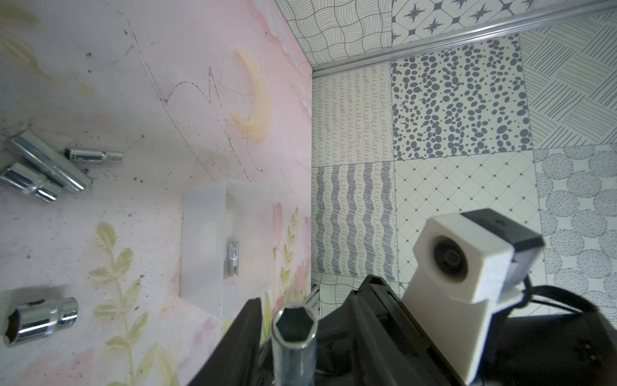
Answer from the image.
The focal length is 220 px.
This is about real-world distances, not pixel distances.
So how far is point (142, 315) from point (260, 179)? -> Close to 0.267 m.
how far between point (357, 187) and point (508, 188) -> Estimated: 0.404 m.
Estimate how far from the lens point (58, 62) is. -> I'd estimate 0.172 m.
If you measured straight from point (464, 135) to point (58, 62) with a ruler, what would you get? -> About 0.814 m, straight-line.
